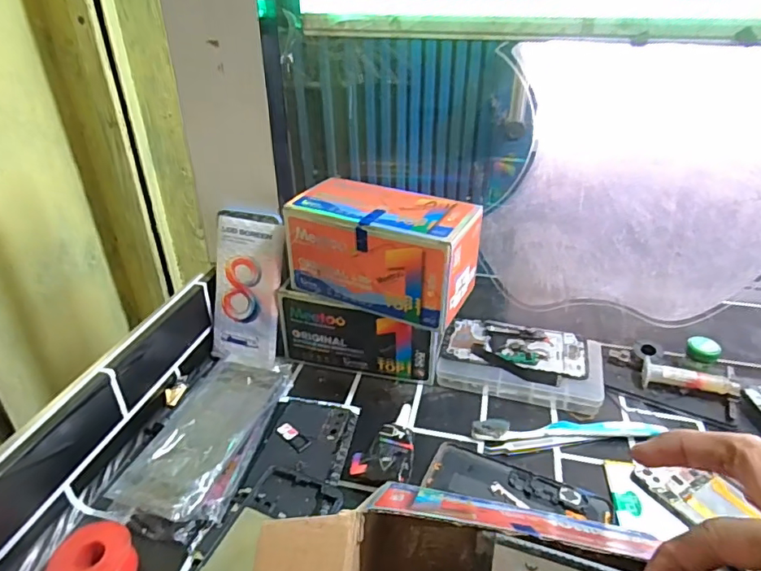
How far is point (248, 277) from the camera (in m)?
0.549
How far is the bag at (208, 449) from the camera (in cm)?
47.6
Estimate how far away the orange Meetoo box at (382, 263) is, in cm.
51.6
